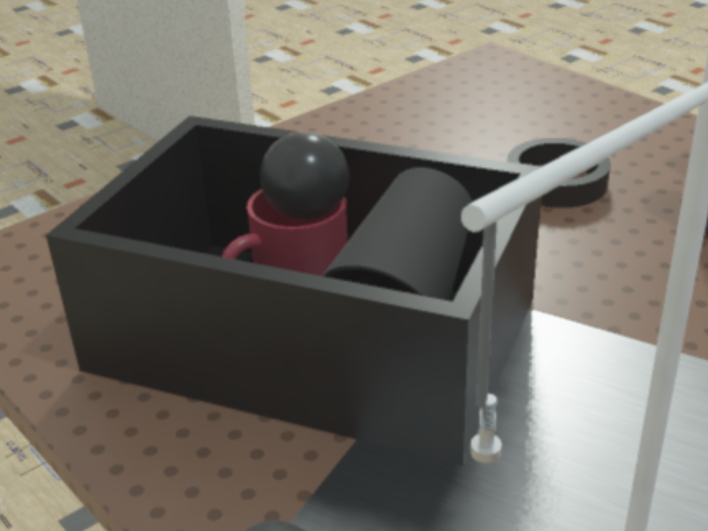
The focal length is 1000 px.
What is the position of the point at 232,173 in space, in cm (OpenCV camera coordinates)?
(-10.1, -7.7, 83.9)

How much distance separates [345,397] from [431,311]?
0.335ft

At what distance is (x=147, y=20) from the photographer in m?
2.672

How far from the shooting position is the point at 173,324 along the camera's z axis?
2.256 feet

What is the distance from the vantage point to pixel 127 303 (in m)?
0.693

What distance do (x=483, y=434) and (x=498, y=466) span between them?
0.423 m

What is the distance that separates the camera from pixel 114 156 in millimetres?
2843

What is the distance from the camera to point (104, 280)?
2.262 ft

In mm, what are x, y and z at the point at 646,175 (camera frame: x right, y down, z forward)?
(286, -88, 978)

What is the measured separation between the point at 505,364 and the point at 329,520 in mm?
193

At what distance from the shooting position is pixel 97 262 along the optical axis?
0.682 m

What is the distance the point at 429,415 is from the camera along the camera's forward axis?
0.643 m

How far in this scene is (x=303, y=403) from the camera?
0.681m

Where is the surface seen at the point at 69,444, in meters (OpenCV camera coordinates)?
(-0.196, 0.123, 0.688)

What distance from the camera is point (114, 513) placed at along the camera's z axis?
633 mm
